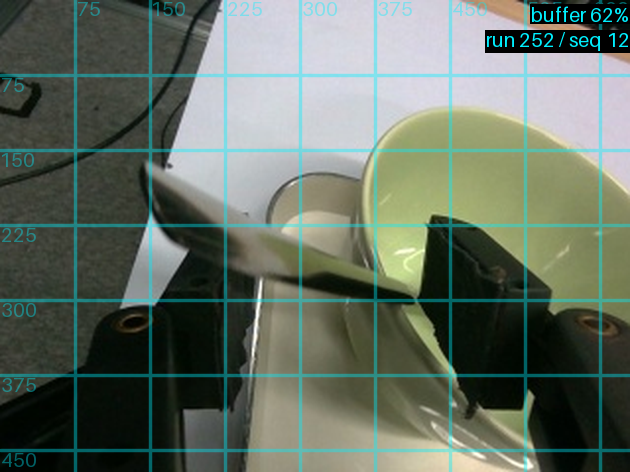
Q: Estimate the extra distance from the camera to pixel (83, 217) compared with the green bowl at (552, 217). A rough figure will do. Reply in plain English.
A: By about 24 inches.
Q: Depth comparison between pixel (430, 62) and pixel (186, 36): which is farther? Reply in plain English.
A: Pixel (186, 36) is further.
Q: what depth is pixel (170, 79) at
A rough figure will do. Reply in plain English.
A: Its depth is about 41 inches.
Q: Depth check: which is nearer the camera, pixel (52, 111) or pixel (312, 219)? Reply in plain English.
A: Going with pixel (312, 219).
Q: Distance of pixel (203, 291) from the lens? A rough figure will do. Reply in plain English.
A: It's roughly 3 inches from the lens.
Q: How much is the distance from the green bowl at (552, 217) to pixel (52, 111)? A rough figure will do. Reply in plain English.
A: 39 inches or so.
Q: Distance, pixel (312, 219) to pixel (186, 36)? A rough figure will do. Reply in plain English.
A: About 44 inches.
